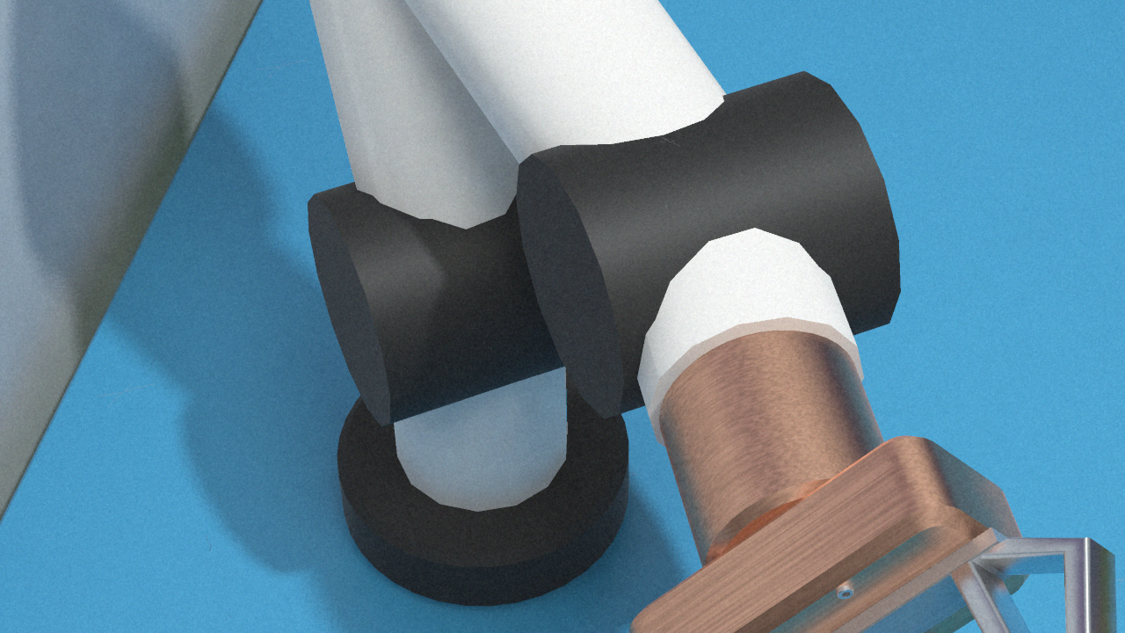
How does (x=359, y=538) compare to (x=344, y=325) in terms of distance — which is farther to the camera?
(x=359, y=538)

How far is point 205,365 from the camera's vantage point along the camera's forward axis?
1.12 m

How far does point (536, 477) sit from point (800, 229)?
244 millimetres

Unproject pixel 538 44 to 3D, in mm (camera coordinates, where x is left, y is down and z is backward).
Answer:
(8, -92, -833)

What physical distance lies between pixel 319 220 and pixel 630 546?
0.21 meters

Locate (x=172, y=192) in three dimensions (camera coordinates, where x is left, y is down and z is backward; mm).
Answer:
(189, -60, -1197)

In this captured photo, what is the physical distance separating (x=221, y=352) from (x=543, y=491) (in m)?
0.19

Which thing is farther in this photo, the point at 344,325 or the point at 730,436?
the point at 344,325

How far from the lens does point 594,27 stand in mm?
832

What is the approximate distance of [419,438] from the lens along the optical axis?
39.35 inches

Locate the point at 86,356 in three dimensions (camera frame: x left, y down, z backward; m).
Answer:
(0.217, 0.018, -1.127)

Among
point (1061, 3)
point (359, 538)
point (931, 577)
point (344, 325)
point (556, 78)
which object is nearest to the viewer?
point (931, 577)

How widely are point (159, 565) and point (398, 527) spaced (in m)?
0.11

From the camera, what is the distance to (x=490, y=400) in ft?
3.18

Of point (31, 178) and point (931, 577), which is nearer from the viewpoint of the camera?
point (931, 577)

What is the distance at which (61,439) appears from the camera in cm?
109.5

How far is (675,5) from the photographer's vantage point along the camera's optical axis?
128.3 cm

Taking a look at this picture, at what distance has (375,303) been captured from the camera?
2.981 feet

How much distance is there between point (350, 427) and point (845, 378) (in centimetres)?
32.8

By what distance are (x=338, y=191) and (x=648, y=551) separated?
0.716 ft

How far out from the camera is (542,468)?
3.335 ft

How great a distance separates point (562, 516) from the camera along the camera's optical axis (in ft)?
3.34

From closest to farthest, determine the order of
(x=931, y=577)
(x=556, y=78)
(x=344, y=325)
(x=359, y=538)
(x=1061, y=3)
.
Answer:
1. (x=931, y=577)
2. (x=556, y=78)
3. (x=344, y=325)
4. (x=359, y=538)
5. (x=1061, y=3)
